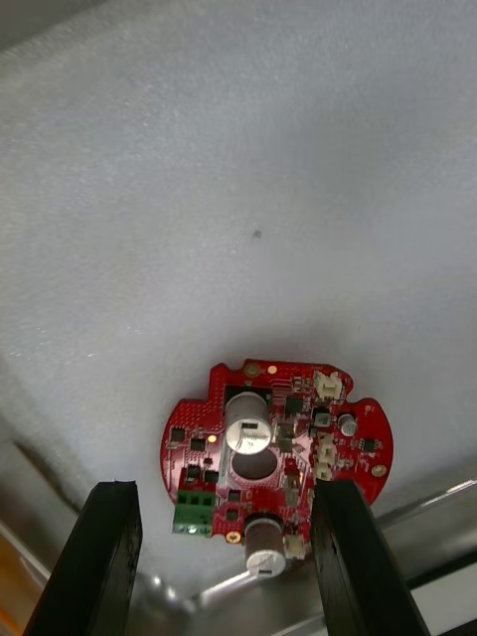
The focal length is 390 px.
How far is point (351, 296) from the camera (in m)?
0.14
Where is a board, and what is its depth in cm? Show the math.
Pixel: (279, 452)
Edges: (195, 535), (349, 376)
Span in pixels = √((349 - 195)² + (535 - 376)²) = 221 px
Actual span ≈ 8.5 cm
Depth = focal length · actual span / span in pixels = 390 · 8.5 / 221 = 15.0 cm
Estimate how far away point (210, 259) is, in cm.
12.9
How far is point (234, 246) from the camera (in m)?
0.13
